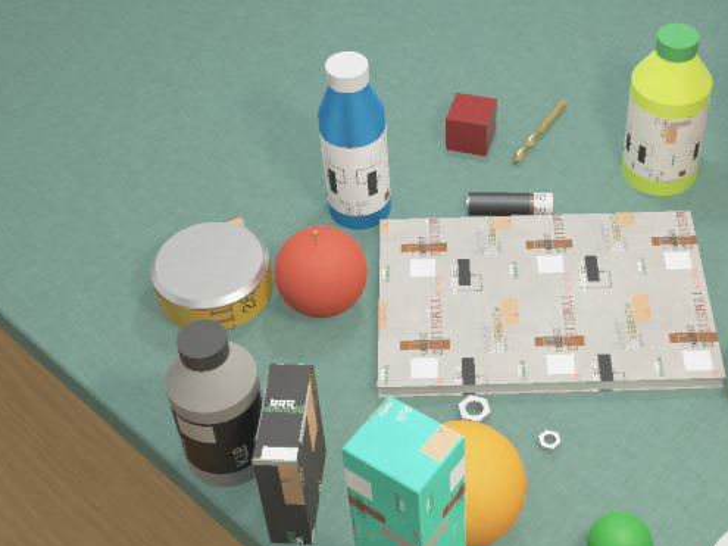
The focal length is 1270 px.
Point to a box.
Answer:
[408,523]

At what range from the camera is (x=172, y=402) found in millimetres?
781

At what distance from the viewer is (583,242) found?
94.1cm

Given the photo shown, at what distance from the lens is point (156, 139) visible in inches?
42.07

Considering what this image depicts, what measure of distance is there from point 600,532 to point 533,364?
0.496 ft

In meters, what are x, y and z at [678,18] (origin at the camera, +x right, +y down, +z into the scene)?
(0.284, -0.230, 1.138)

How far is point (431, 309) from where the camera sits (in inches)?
35.67

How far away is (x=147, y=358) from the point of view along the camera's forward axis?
2.982ft

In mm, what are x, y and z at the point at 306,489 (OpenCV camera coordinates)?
(-34, 130, 766)

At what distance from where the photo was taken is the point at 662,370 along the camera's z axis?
0.855m

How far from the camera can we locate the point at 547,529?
79.2 cm

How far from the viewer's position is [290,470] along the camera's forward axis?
28.99 inches
